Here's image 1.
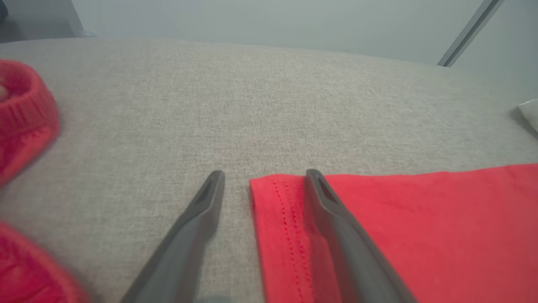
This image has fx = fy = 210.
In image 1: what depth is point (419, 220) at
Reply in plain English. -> Relative to the camera, point (419, 220) sits at a depth of 10.3 cm.
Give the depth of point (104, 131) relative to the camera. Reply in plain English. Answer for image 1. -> The estimated depth of point (104, 131) from the camera is 11.9 cm.
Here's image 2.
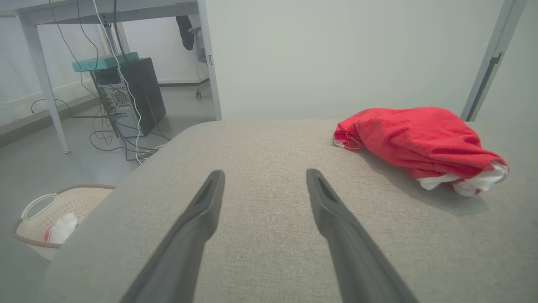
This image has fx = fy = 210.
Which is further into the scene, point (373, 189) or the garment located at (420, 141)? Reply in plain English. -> As for point (373, 189) and the garment located at (420, 141), the farther away is point (373, 189).
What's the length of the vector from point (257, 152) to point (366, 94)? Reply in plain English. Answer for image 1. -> The actual distance between point (257, 152) and point (366, 94) is close to 12.1 cm.
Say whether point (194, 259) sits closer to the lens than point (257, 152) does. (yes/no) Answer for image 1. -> Yes.
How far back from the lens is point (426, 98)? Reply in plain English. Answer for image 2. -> Point (426, 98) is at a depth of 76.2 cm.
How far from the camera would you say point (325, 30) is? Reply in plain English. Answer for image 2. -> Point (325, 30) appears at a camera distance of 69.5 cm.
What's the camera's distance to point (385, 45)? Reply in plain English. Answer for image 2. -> Looking through the camera, point (385, 45) is about 69.7 cm away.
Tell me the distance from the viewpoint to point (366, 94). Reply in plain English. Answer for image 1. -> Point (366, 94) appears at a camera distance of 18.4 cm.
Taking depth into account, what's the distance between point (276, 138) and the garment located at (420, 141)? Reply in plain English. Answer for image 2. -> The actual distance between point (276, 138) and the garment located at (420, 141) is close to 25.2 cm.
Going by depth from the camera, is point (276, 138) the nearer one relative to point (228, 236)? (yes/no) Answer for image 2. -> No.
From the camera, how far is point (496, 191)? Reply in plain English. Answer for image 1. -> Point (496, 191) appears at a camera distance of 12.2 cm.
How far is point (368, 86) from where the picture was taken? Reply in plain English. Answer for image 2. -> The distance from the camera to point (368, 86) is 76.8 cm.
